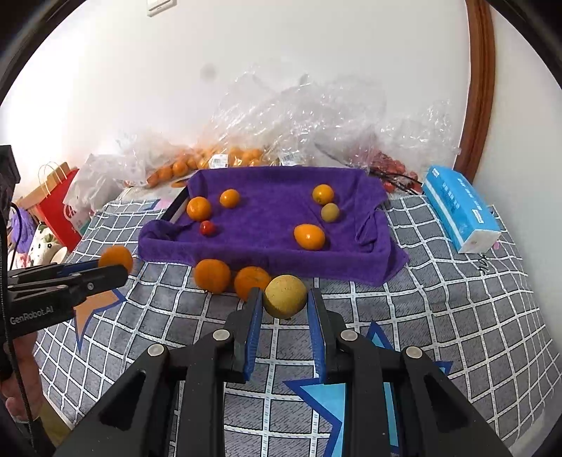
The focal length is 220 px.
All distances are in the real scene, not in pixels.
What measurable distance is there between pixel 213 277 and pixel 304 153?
0.28 m

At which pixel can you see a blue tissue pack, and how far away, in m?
(460, 214), 0.240 m

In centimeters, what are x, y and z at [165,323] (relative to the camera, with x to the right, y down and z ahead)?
(-14.2, 10.0, 21.6)

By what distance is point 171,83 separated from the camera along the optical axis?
39.5 centimetres

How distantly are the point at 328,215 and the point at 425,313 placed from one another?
186 millimetres

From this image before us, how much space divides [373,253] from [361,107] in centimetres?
24.4

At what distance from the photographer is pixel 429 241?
0.870 feet

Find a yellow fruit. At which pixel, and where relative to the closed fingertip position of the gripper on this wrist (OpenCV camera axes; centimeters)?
[285,296], offset (-0.1, -0.8, -2.3)

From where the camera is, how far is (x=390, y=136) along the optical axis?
40.6cm

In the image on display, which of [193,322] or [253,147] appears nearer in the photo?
[193,322]

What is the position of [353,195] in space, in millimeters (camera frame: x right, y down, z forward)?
(115, -73, 347)

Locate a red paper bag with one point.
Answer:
(60,207)

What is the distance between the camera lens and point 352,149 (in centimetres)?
35.5

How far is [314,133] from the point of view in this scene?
358 millimetres

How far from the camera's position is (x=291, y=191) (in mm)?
377

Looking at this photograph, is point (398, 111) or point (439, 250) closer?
point (439, 250)

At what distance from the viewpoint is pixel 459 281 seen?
0.682 ft

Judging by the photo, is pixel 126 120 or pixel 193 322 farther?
pixel 126 120

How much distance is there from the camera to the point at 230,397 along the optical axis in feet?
0.51

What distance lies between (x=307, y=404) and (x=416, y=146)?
491 mm
